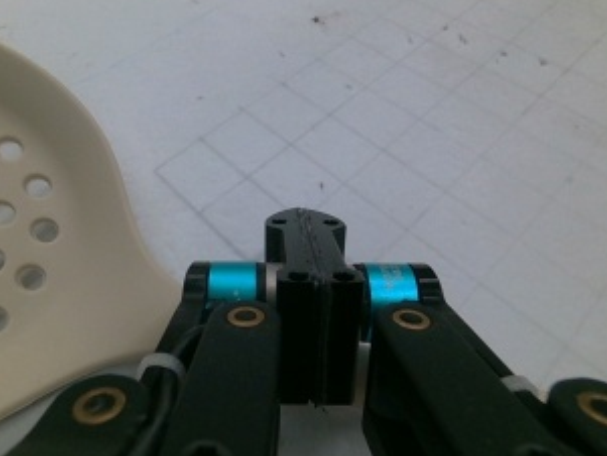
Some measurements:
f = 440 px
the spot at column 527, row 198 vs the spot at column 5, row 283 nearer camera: The spot at column 5, row 283
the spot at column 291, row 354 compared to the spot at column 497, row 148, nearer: The spot at column 291, row 354
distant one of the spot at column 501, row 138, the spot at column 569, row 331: The spot at column 501, row 138
